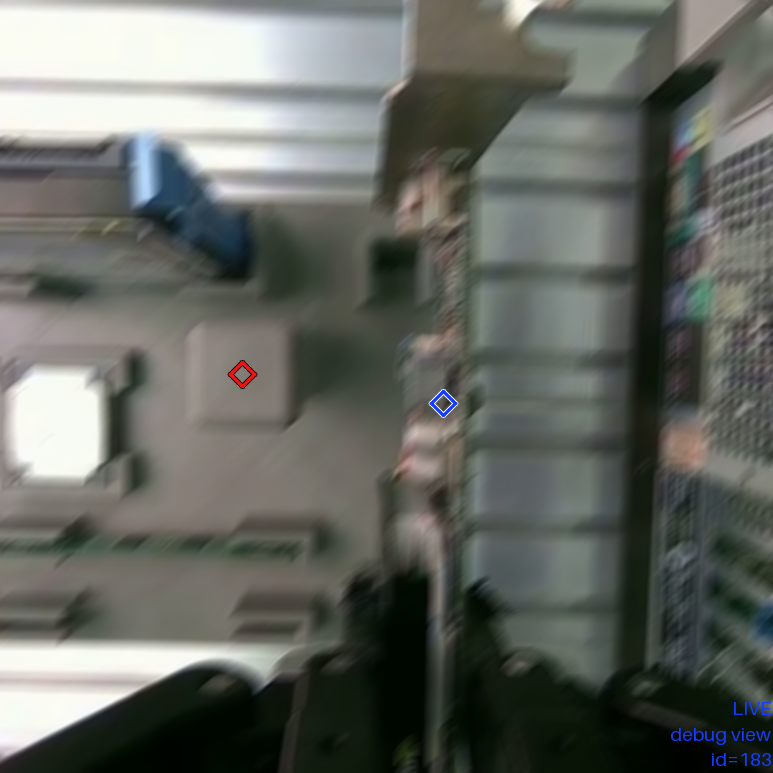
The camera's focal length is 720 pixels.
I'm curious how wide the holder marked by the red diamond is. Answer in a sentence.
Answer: To fit around the holder marked by the red diamond, the fingers should spread 29 mm.
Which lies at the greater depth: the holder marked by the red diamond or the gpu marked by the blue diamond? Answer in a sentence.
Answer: Of the holder marked by the red diamond and the gpu marked by the blue diamond, the one with the larger depth is the holder.
